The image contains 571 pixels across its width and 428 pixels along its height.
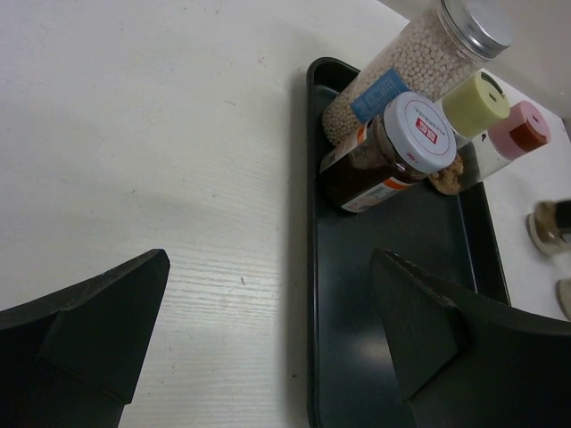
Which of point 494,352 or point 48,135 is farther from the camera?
point 48,135

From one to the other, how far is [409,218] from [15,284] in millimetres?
322

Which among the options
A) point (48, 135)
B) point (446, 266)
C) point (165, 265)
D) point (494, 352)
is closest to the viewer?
point (494, 352)

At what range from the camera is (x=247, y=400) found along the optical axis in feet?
0.713

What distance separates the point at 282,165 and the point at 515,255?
0.333m

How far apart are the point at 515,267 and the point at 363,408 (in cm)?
29.1

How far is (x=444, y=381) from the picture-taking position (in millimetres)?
82

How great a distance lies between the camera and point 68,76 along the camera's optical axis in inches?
9.13

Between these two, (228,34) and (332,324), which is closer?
(332,324)

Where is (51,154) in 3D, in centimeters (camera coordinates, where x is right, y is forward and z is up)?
(-13.9, 21.0, 3.9)

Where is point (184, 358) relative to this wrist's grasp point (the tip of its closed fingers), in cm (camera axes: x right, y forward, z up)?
(-5.2, 5.8, -6.7)

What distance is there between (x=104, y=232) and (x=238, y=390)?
0.128 m

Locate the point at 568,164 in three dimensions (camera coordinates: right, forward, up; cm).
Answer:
(52.6, 62.4, 9.9)

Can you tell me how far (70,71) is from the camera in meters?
0.234

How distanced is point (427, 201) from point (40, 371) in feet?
1.227

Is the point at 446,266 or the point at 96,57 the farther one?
the point at 446,266

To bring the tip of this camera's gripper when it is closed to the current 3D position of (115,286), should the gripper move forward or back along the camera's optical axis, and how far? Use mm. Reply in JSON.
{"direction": "back", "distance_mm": 42}

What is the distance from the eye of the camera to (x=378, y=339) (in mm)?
282

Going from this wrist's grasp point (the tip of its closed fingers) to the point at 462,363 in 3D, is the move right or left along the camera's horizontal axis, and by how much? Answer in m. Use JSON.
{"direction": "right", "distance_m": 0.044}

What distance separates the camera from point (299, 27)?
373mm

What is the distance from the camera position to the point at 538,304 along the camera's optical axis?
1.366 ft

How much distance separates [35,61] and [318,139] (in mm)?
221

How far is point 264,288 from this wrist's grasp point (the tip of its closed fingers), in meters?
0.105

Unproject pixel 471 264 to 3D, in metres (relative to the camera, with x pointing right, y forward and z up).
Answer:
(0.210, 0.376, -0.049)

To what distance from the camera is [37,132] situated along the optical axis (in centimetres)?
21.1

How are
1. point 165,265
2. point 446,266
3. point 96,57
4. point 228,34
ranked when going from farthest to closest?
point 446,266 → point 228,34 → point 96,57 → point 165,265

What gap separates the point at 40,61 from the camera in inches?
8.92
